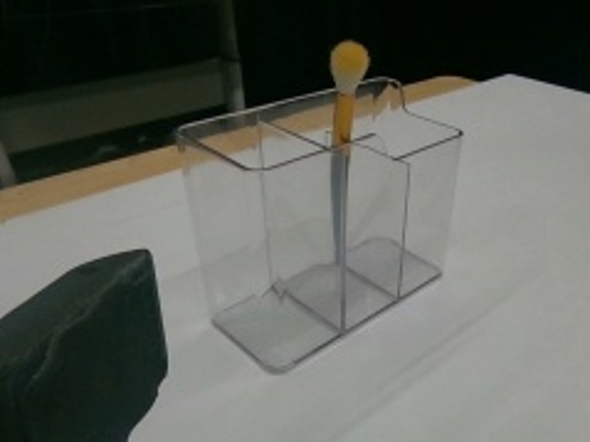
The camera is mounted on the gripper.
> Quick one: depth of the holder at x=319, y=218 in centimeters? Just the number.
22.0
> Width of the holder at x=319, y=218 please. In centimeters, please. Just the number.
13.2
